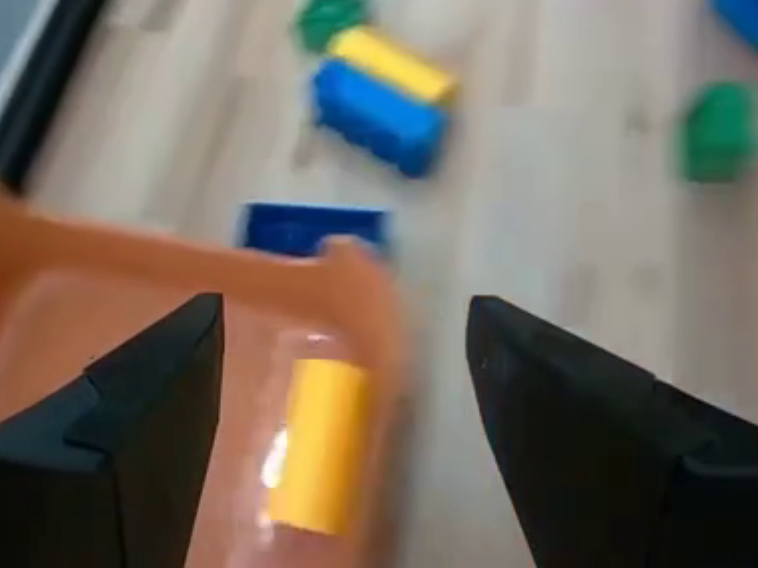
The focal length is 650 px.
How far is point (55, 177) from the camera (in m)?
0.348
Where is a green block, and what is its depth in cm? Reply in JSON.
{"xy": [337, 9], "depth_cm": 33.7}
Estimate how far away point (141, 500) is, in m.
0.061
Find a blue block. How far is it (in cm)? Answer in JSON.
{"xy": [392, 125], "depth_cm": 29.0}
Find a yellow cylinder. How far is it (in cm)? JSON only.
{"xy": [315, 490], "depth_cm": 23.1}
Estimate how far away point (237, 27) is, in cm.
37.0
